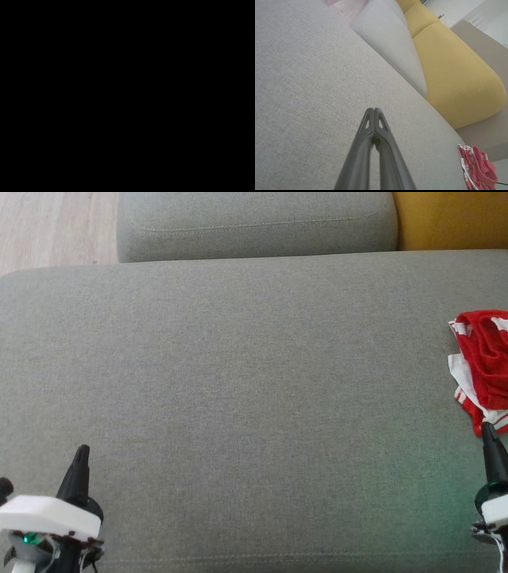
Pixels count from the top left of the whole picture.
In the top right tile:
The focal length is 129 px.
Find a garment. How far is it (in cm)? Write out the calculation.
Location: (477, 167)
Endpoints: (463, 170), (491, 163)
Span in the image = sqrt((491 - 463)^2 + (170 - 163)^2) = 29 px
Actual span: about 9.6 cm
Distance from the camera = focal length * actual span / span in the image = 129 * 9.6 / 29 = 42.7 cm
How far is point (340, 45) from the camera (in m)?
0.292
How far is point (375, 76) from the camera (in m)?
0.327
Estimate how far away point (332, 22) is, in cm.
33.3
